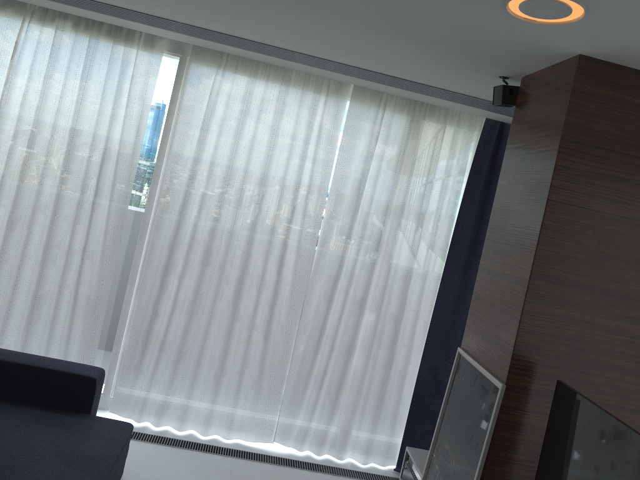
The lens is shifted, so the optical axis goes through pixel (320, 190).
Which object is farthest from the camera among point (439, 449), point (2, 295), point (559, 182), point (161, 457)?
point (2, 295)

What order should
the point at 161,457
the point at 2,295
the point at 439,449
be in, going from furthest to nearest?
the point at 2,295 > the point at 161,457 > the point at 439,449

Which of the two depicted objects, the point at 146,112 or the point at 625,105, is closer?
the point at 625,105

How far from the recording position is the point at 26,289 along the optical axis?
369 centimetres

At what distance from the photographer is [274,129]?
12.2ft

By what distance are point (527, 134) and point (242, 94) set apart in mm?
1964

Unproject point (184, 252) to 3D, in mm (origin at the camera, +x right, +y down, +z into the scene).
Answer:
(-914, 415, 3728)

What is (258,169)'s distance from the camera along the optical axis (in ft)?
12.4

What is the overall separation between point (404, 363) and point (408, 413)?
1.18 ft

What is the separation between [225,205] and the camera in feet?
12.2

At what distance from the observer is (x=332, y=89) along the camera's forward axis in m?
3.79

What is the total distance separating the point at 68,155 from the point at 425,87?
2344mm

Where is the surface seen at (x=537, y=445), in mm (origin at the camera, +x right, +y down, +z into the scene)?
(870, 1019, 2205)

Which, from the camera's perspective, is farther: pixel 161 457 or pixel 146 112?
pixel 146 112

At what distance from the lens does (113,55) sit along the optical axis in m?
3.68

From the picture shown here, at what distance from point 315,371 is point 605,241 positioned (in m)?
2.26

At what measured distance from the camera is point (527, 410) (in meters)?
2.20

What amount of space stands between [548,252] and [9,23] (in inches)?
139

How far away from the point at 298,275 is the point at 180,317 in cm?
85

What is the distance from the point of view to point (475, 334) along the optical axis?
2549mm

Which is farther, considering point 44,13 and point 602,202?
point 44,13

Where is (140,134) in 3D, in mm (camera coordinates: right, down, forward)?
(-1206, -376, 3706)

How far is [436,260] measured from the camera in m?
3.91
